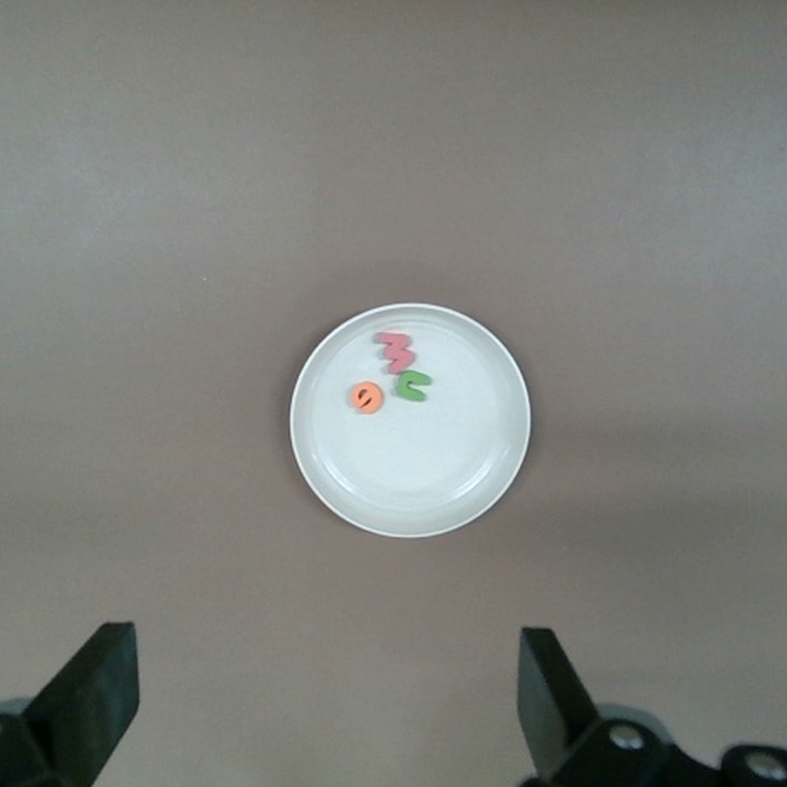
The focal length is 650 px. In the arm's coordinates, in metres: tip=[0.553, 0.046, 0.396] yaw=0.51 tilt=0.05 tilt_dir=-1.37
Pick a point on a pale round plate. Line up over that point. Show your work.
Pale round plate: at (415, 469)
Spot straight below the gripper: (366, 401)
Offset right in the image ~ 0.042 m
Offset up in the image ~ -0.060 m
Image right, in the arm's axes = (cos(yaw), sin(yaw)) = (cos(0.51), sin(0.51)) = (0.873, 0.488)
Image up, in the arm's axes = (-sin(yaw), cos(yaw)) = (-0.488, 0.873)
Move = offset right * image right + offset up * image up = 0.042 * (0.873, 0.488) + (-0.060) * (-0.488, 0.873) = (0.066, -0.032) m
New position = tip + move = (0.553, 0.046) + (0.066, -0.032) = (0.619, 0.014) m
Length of the move = sqrt(0.066**2 + (-0.032)**2) = 0.073 m
Already lined up (within 0.02 m)? 0.073 >= 0.02, so no
